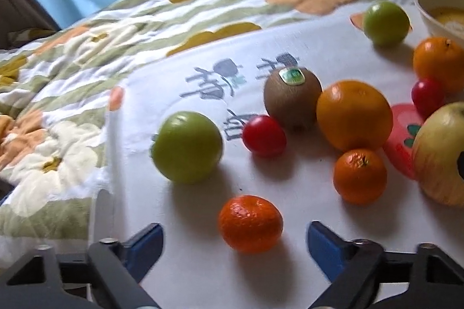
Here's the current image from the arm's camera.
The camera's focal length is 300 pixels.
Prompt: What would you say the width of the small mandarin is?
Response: 39 mm

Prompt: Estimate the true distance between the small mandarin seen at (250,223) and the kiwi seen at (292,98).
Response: 106 mm

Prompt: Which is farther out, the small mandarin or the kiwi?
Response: The kiwi

